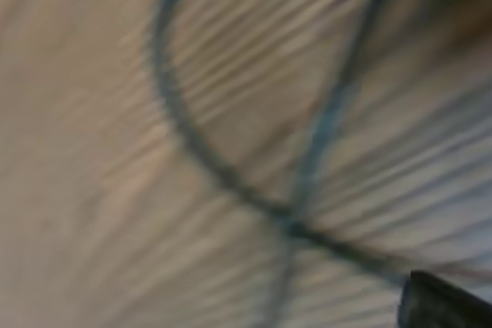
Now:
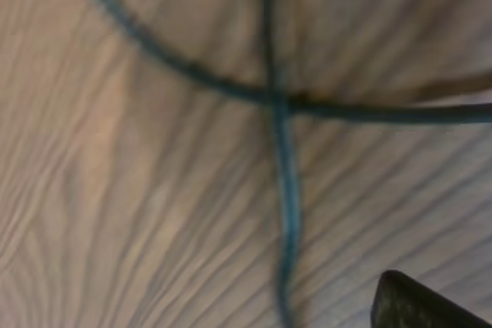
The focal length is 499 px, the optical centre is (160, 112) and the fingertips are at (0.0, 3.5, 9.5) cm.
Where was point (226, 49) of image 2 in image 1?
[261, 167]
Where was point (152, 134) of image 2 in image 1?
[173, 202]
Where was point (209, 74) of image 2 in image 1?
[236, 181]
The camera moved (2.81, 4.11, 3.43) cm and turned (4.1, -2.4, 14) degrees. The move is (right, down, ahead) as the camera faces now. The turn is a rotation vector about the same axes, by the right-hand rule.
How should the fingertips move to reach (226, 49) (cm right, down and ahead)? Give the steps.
In image 1: (261, 167)
Lens distortion: small
Without the rotation = (261, 167) rotated by (-4.1, 2.4, -14) degrees = (299, 175)
Disparity in y = 175 - 49 = 126 px
Pixels from centre = 175 - 112 = 63 px
Depth = (focal length * move down - pixels from centre * move ahead) / disparity = (499 * 4.11 - 63 * 3.43) / 126 = (2050.89 - 216.09) / 126 = 1834.8 / 126 = 14.6 cm
Right of the camera = (x - centre x) * depth / focal length = (226 - 160) * 14.6 / 499 = 1.9 cm
Down from the camera = (y - centre y) * depth / focal length = (49 - 112) * 14.6 / 499 = -1.8 cm
From the fingertips = (right, down, depth) - fingertips = (1.9, -1.8, 14.6) - (0.0, 3.5, 9.5) = (1.9, -5.3, 5.1) cm
Between the fingers? no
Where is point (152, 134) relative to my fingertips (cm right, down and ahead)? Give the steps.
In image 1: (173, 202)
Lens distortion: small
Without the rotation = (173, 202) rotated by (-4.1, 2.4, -14) degrees = (220, 231)
Disparity in y = 231 - 134 = 97 px
Pixels from centre = 231 - 112 = 119 px
Depth = (focal length * move down - pixels from centre * move ahead) / disparity = (499 * 4.11 - 119 * 3.43) / 97 = (2050.89 - 408.17) / 97 = 1642.72 / 97 = 16.9 cm
Right of the camera = (x - centre x) * depth / focal length = (152 - 160) * 16.9 / 499 = -0.3 cm
Down from the camera = (y - centre y) * depth / focal length = (134 - 112) * 16.9 / 499 = 0.7 cm
From the fingertips = (right, down, depth) - fingertips = (-0.3, 0.7, 16.9) - (0.0, 3.5, 9.5) = (-0.3, -2.8, 7.4) cm
Between the fingers? no
